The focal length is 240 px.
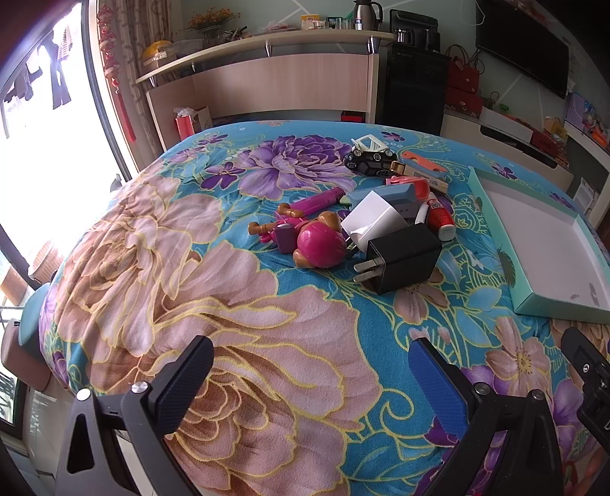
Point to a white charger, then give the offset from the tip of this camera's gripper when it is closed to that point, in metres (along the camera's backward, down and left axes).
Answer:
[372, 221], offset (-0.047, -0.072, -0.050)

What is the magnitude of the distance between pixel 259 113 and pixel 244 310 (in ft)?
5.978

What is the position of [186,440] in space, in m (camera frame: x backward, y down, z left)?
(-0.110, 0.115, 0.083)

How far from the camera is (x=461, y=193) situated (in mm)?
274

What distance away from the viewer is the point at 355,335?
156mm

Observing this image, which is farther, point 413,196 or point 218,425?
point 413,196

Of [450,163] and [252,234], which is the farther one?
[450,163]

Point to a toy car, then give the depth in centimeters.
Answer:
(372, 157), 27.5 centimeters

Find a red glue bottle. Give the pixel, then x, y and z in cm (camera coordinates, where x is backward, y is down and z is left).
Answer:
(440, 219), at (-20.9, -5.0, -13.4)

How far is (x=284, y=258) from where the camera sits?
20.3 cm

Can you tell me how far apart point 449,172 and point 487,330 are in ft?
0.903

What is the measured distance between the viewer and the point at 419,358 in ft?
0.315

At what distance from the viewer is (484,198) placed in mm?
225

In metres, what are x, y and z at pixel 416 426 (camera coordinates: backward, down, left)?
(-0.112, 0.100, -0.067)

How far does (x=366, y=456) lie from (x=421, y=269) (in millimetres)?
138

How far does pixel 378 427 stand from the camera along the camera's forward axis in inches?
4.56

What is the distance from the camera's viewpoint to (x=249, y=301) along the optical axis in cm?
17.7

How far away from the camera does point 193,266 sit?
0.200 metres

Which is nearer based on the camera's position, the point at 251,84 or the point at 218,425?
the point at 218,425

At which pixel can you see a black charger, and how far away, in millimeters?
(400, 260), 152 millimeters

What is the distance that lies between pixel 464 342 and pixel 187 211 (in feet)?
1.038
